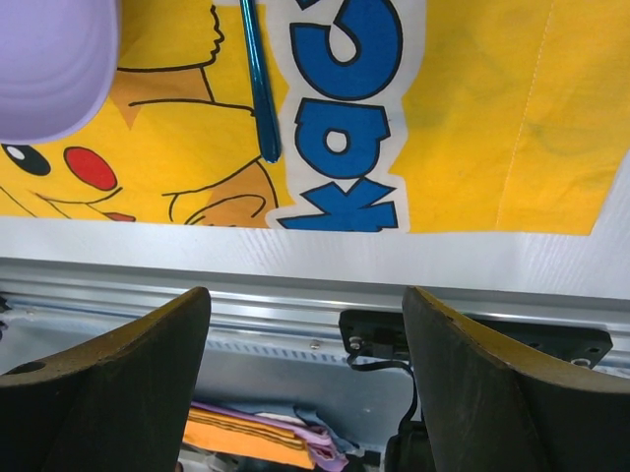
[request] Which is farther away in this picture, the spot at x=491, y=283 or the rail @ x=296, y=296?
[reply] the rail @ x=296, y=296
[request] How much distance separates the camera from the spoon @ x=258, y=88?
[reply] about 0.17 metres
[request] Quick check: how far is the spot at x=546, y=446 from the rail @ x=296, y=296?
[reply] about 0.26 metres
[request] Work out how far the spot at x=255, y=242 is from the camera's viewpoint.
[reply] about 0.27 metres
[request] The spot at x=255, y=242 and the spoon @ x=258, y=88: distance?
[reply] about 0.12 metres
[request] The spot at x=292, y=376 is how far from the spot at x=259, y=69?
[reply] about 0.39 metres
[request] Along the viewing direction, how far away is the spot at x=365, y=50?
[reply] about 0.15 metres
